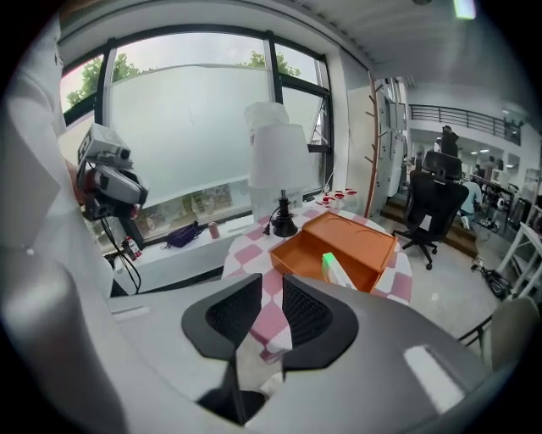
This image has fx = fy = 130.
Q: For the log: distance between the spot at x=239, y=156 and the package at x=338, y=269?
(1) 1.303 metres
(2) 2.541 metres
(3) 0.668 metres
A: 1
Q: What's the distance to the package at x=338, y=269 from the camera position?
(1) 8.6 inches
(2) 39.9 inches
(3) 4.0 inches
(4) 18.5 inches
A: 1
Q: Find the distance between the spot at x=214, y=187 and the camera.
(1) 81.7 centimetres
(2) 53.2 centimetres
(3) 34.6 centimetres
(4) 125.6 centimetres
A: 4
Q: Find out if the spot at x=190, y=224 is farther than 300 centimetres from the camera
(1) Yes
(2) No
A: 2
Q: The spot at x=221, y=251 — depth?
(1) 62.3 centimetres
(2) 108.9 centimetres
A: 2
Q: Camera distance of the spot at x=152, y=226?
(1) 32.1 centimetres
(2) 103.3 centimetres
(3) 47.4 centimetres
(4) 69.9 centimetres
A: 2
